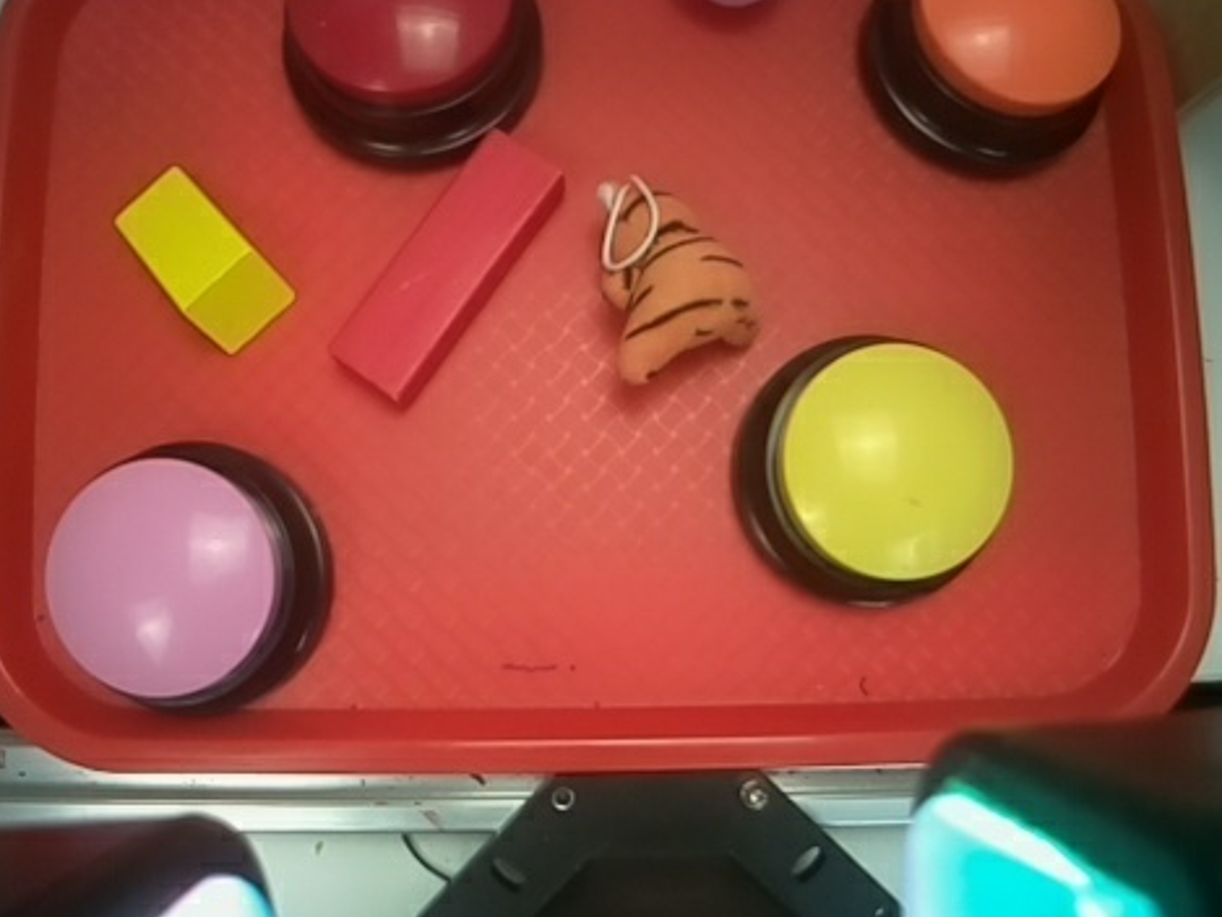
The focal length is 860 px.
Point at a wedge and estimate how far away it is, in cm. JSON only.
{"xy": [201, 256], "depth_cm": 26.1}
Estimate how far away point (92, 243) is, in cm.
28.1
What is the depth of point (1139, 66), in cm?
28.5
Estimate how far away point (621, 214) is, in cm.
25.8
